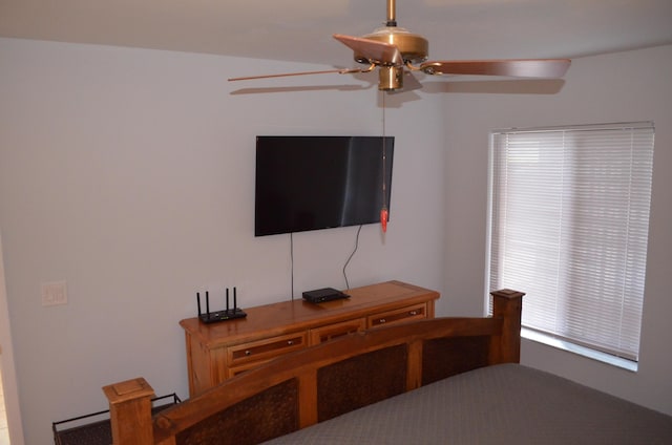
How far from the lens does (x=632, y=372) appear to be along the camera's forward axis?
3.41m

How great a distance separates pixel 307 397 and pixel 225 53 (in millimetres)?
2082

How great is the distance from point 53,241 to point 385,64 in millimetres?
2132

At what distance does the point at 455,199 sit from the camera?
4.46m

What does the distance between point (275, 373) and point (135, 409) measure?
57cm

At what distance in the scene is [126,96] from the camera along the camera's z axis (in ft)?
9.83

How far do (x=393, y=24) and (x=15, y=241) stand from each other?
226cm

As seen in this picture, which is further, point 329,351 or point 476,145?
point 476,145

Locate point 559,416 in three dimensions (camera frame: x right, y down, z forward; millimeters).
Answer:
(909, 789, 2158)

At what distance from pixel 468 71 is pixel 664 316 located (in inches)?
92.8

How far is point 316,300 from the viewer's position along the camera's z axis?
3.55 metres

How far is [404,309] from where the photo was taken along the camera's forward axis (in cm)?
367

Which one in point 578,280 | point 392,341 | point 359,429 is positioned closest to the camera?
point 359,429

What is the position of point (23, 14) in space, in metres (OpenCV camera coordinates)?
(-1.32, -0.88, 2.23)

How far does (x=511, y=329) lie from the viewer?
111 inches

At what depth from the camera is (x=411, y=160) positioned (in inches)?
168

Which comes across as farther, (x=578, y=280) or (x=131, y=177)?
(x=578, y=280)

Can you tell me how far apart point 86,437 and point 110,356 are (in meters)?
0.44

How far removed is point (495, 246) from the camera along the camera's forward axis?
4.24 metres

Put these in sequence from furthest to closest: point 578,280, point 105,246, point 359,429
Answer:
1. point 578,280
2. point 105,246
3. point 359,429

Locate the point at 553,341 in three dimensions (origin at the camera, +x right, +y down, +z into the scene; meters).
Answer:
(1.60, 0.87, 3.88)

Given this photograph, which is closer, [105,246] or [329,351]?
[329,351]

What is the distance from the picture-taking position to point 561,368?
3.79 m
